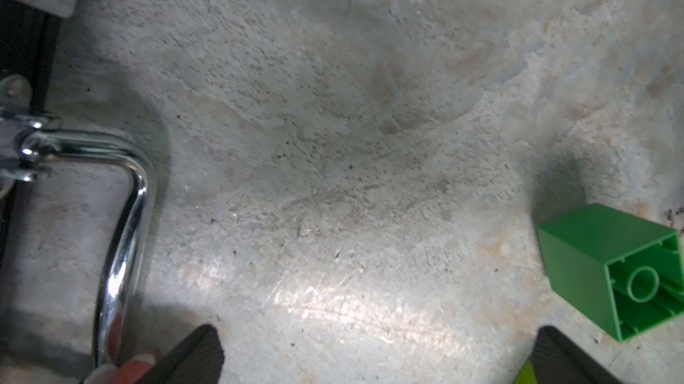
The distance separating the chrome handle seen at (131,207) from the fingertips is 3.9 inches.
